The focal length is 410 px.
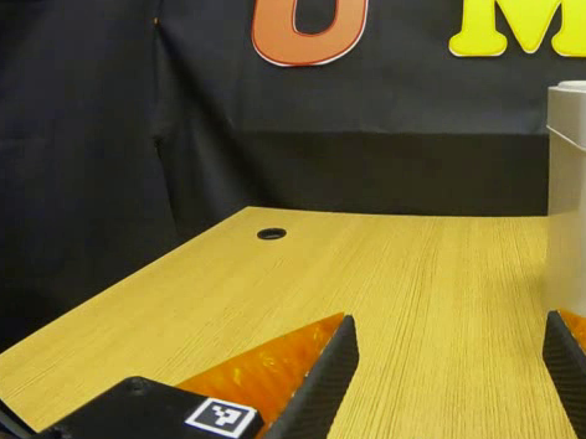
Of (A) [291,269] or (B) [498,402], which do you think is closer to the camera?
(B) [498,402]

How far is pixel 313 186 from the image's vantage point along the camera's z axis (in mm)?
787

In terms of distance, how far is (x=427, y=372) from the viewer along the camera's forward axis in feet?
1.06

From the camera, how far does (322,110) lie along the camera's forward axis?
73.2 cm

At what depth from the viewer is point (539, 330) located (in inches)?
13.15

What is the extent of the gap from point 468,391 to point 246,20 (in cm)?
82.7

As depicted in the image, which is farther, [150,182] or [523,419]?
[150,182]

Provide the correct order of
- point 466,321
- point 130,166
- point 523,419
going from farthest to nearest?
point 130,166, point 466,321, point 523,419

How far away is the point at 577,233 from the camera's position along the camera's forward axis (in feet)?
0.71

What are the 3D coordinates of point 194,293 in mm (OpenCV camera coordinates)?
(-138, 111, 515)

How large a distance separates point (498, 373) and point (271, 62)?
724mm

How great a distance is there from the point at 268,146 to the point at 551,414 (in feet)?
2.32

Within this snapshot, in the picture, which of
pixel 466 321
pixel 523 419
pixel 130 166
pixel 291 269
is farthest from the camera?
pixel 130 166

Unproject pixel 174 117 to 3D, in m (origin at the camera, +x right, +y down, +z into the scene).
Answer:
(-0.290, -0.245, 0.872)

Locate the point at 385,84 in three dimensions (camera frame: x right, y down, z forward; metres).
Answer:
(0.158, -0.276, 0.667)

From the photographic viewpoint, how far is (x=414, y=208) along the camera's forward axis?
70.7cm

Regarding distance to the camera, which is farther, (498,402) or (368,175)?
(368,175)

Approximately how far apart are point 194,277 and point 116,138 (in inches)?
17.72

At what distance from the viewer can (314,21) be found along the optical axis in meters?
0.70

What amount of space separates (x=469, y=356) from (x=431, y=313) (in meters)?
0.09

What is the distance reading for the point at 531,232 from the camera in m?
0.54

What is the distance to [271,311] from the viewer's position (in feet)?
1.51

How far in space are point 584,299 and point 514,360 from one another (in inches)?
4.67
